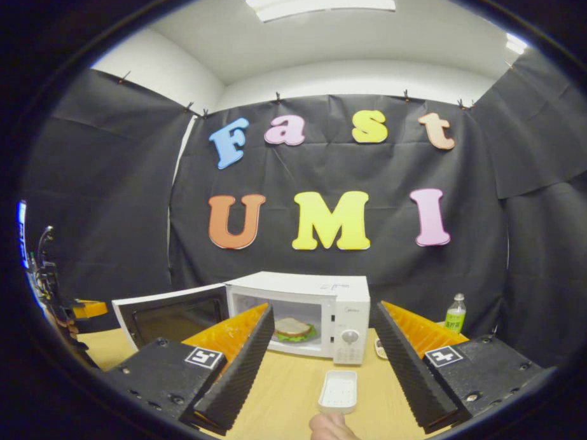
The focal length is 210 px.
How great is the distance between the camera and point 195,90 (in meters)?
1.153

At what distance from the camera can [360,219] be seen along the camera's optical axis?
35.03 inches

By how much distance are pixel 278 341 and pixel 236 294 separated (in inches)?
8.42

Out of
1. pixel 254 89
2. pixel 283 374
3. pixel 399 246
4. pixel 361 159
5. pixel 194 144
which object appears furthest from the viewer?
pixel 254 89

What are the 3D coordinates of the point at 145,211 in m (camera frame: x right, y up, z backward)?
(-0.849, 0.062, -0.927)

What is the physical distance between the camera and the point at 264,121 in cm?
108.3

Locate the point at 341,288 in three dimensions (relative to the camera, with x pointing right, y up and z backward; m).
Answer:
(0.131, -0.220, -0.527)

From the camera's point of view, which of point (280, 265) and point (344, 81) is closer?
point (280, 265)

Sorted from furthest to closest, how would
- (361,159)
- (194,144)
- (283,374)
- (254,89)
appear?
(254,89), (194,144), (361,159), (283,374)

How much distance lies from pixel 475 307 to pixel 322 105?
1.517 metres

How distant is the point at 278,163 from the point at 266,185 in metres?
0.152

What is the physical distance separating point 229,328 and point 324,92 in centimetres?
145.8

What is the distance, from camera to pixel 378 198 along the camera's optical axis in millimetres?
887

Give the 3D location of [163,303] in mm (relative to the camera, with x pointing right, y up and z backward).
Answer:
(-322, -220, -375)

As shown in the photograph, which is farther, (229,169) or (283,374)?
(229,169)

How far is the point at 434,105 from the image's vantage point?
2.756 ft

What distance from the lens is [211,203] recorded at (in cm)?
100.5

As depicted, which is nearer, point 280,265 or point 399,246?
point 399,246

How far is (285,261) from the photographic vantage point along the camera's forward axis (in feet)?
3.090

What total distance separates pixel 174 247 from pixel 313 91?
138.5cm

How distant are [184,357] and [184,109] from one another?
5.178 feet

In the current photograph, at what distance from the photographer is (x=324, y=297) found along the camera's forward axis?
0.470m

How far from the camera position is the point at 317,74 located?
115.4 cm
